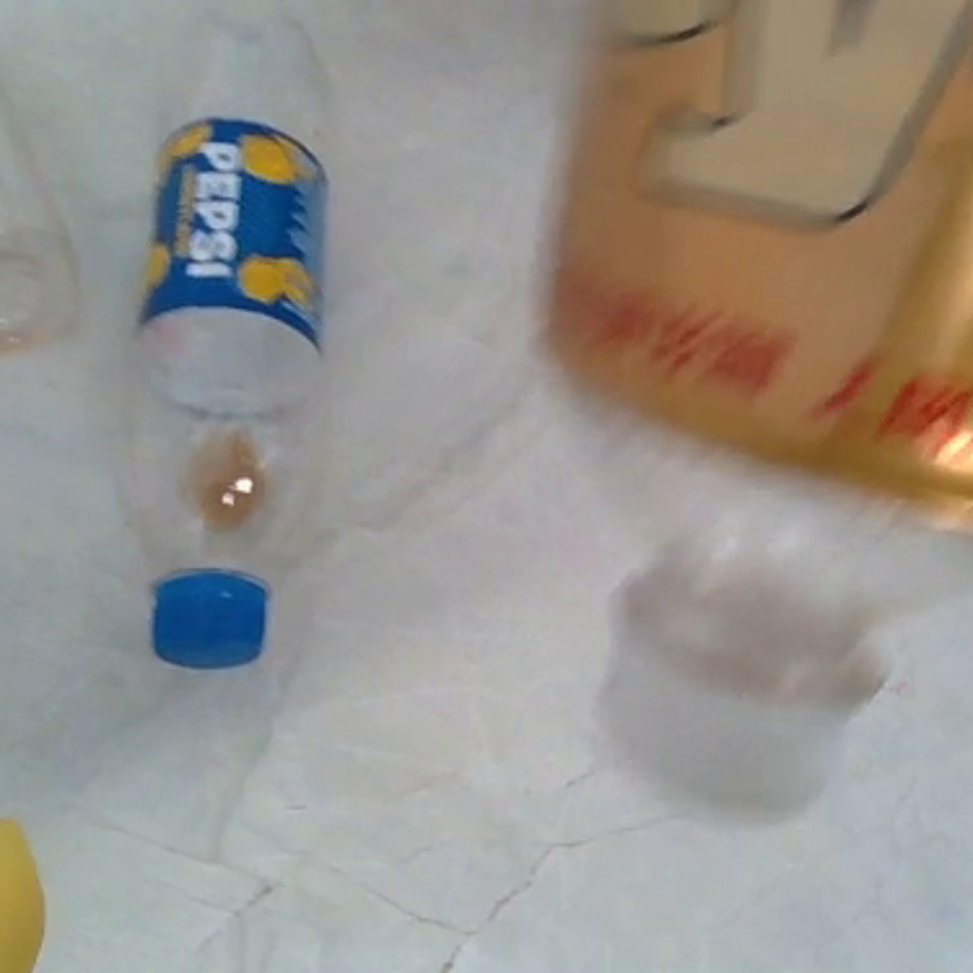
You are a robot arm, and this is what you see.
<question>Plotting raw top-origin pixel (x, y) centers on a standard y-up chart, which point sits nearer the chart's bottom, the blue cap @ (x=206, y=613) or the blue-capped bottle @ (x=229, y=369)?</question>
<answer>the blue-capped bottle</answer>
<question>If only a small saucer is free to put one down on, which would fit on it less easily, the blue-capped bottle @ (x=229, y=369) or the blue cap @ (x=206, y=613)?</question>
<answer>the blue-capped bottle</answer>
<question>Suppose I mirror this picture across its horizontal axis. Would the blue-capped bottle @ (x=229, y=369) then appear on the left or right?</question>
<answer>left</answer>
